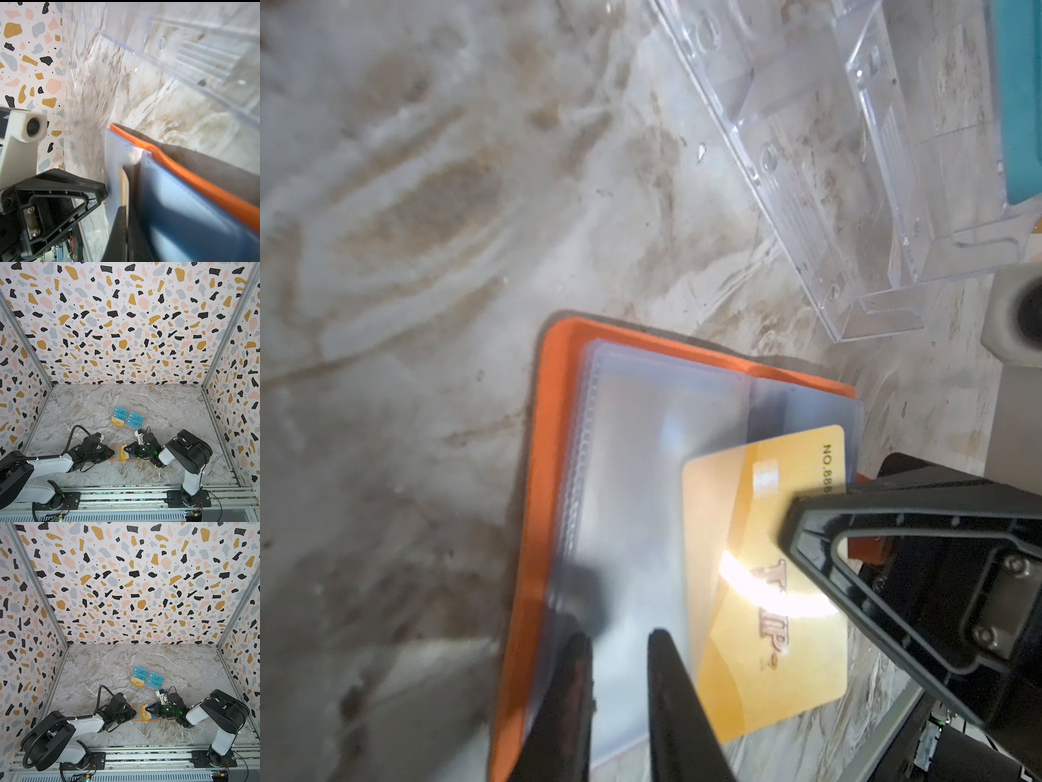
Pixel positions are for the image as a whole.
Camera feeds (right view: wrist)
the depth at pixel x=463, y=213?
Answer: 3.0 in, roughly.
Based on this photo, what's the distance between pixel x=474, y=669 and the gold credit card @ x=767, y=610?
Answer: I get 3.4 in.
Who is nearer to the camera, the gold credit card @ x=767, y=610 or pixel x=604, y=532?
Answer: Pixel x=604, y=532 is the nearer one.
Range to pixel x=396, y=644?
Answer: Depth: 2.8 in.
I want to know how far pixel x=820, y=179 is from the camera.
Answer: 6.6 in or so.
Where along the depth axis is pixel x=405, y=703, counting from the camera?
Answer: I'd say 2.9 in.
